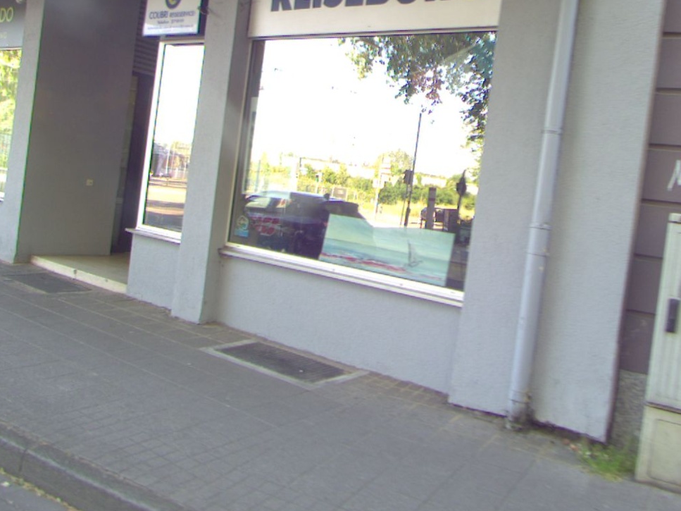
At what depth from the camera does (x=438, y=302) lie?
4.83 meters

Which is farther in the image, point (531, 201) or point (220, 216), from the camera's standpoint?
point (220, 216)

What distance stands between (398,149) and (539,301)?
18.3ft

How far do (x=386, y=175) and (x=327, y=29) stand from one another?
4.12 metres

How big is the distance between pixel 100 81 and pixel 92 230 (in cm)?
181

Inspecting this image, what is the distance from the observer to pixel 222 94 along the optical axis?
6.11m

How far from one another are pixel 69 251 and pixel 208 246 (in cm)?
344

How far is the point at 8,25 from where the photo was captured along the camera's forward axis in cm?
901

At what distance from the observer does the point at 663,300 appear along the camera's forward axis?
3.87 meters

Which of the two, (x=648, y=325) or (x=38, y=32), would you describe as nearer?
(x=648, y=325)

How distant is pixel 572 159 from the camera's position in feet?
13.5

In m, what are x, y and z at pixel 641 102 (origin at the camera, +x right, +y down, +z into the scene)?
(1.73, -0.84, 3.85)

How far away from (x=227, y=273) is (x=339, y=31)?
2.27 metres

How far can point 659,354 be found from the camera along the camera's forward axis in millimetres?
3809

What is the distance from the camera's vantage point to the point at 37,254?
8.56m

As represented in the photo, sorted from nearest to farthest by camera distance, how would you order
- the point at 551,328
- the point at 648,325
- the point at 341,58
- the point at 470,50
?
the point at 648,325 → the point at 551,328 → the point at 470,50 → the point at 341,58

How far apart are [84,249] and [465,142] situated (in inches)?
217

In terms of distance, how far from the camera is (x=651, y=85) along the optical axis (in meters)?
3.80

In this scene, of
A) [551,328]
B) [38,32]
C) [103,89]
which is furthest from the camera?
[103,89]

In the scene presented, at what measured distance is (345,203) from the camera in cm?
999

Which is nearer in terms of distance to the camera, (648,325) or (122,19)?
(648,325)

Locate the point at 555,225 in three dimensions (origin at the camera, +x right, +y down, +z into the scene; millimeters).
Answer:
(1313, -178, 4168)

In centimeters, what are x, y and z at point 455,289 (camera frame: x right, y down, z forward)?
(85, 24, 510)
